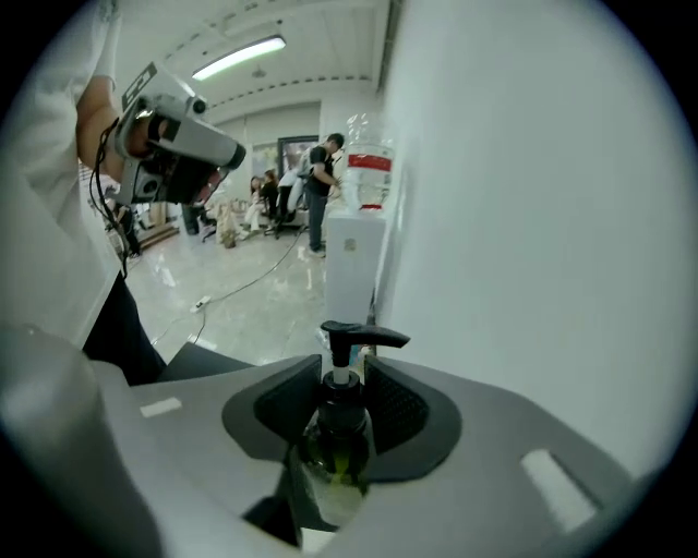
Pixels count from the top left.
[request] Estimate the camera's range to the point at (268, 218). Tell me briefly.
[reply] The point at (268, 218) sits about 3.00 m away.
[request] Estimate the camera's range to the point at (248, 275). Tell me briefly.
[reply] The point at (248, 275) sits about 1.77 m away.
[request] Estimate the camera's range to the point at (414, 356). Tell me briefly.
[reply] The point at (414, 356) sits about 0.45 m away.
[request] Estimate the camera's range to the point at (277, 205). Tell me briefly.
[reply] The point at (277, 205) sits about 2.75 m away.
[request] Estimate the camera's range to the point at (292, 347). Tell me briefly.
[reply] The point at (292, 347) sits about 1.08 m away.
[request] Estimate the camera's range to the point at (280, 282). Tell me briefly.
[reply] The point at (280, 282) sits about 1.70 m away.
